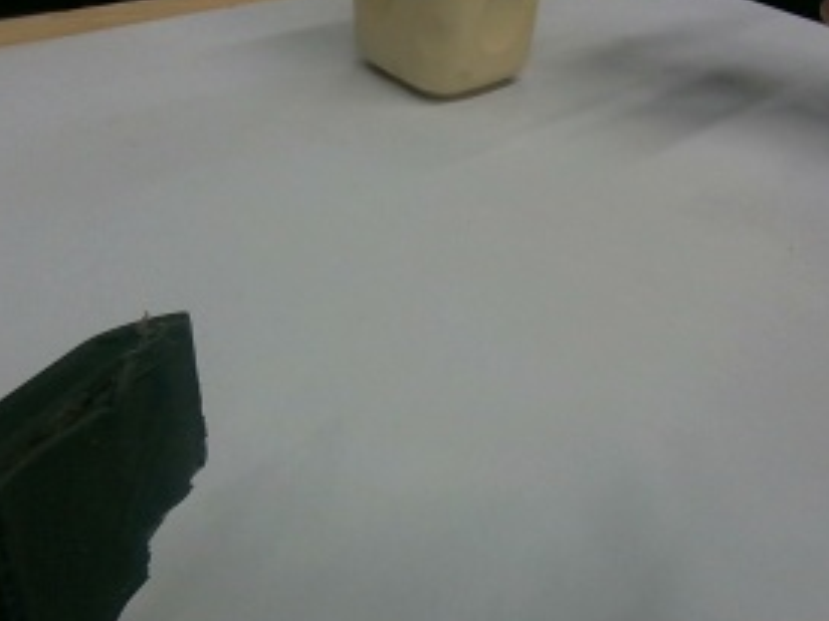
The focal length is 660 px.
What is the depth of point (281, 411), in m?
0.19
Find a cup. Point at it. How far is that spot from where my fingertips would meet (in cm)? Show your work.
Where the fingertips would meet: at (517, 360), depth ≈ 11.4 cm
Cup: at (447, 16), depth ≈ 32.3 cm
Forward = object depth − fingertip depth = 32.3 − 11.4 = 20.9 cm
Right of the fingertips ≈ -1.6 cm
Down from the fingertips ≈ -15.6 cm
Distance = √(forward² + right² + down²) = √(20.9² + (-1.6)² + (-15.6)²) = 26.1 cm
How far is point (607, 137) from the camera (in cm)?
34.7
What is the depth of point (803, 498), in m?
0.19
